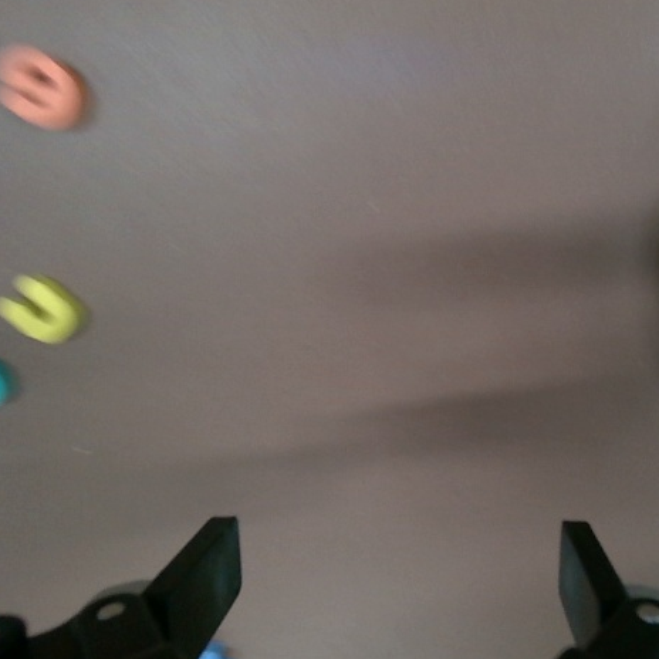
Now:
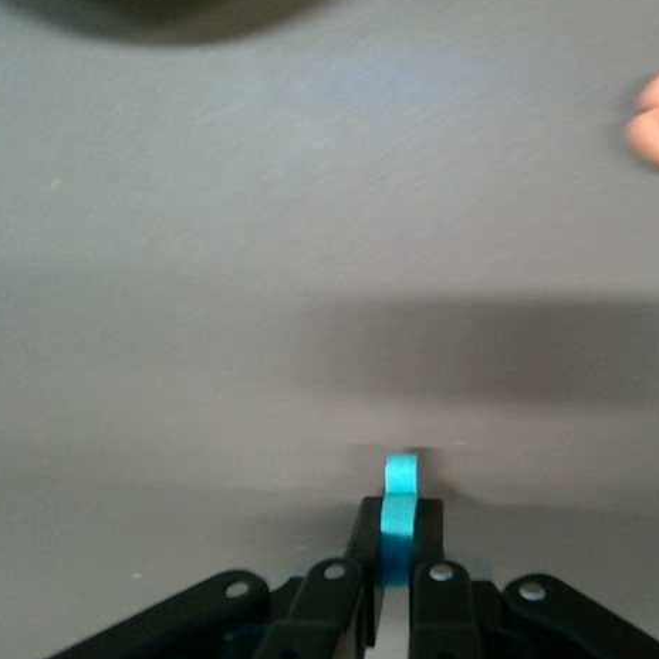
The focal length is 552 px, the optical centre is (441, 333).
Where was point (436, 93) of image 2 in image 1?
out of view
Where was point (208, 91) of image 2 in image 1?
out of view
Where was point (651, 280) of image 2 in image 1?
[77, 202]
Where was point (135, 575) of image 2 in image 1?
out of view
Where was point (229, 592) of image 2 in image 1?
on the gripper
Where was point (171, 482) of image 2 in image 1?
out of view
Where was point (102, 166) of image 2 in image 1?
out of view
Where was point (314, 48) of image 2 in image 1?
out of view
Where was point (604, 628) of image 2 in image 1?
on the gripper
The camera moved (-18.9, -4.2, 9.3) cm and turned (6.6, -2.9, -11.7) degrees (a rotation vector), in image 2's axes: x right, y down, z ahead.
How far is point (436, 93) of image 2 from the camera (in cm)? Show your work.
Same point in image 1: out of view, so can't triangulate
Depth by eye ≈ 14.5 cm
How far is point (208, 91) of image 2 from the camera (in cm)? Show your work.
Same point in image 1: out of view, so can't triangulate
Depth by eye ≈ 14.8 cm
